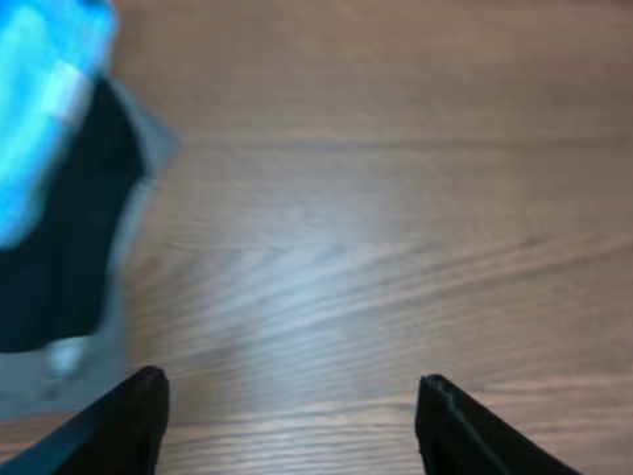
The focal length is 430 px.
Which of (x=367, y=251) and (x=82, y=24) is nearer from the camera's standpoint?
(x=82, y=24)

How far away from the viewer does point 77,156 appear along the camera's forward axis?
221 millimetres

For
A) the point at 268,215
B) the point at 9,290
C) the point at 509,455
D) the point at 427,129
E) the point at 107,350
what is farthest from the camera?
the point at 427,129

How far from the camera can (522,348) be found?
1.210 feet

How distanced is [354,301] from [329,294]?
21 mm

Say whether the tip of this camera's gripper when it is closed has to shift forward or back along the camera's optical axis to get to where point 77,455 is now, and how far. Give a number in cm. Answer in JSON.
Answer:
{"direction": "back", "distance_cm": 3.8}

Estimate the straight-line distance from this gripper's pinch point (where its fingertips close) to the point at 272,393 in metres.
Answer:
0.237

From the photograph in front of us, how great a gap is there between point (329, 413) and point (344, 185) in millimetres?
181

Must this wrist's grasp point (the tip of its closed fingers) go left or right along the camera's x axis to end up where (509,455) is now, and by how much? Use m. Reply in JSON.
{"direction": "right", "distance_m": 0.033}

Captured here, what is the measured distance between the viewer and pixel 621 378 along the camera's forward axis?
0.385m

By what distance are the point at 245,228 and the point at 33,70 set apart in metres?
0.176

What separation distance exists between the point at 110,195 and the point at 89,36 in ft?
0.298

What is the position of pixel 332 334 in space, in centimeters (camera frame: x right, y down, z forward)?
(1.2, 7.5, 33.4)

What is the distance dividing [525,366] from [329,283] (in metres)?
0.182

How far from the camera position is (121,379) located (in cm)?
27.7

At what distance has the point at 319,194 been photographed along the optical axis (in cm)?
35.4

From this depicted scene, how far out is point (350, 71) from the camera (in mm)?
384

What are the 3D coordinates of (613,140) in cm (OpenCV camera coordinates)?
(29.4, -9.6, 43.5)

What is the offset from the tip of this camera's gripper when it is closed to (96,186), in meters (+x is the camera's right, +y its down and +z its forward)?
(-0.114, -0.061, 0.132)

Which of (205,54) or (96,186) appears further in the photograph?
(205,54)

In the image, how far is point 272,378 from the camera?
12.49 inches

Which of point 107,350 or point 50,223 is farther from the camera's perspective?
point 107,350

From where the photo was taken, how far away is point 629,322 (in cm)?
39.8

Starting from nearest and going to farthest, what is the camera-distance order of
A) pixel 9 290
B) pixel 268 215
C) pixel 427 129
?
pixel 9 290
pixel 268 215
pixel 427 129

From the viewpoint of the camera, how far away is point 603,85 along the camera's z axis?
44.6 centimetres

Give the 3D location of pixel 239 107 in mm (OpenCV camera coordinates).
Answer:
(-64, -108, 354)

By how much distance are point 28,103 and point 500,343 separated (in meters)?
0.369
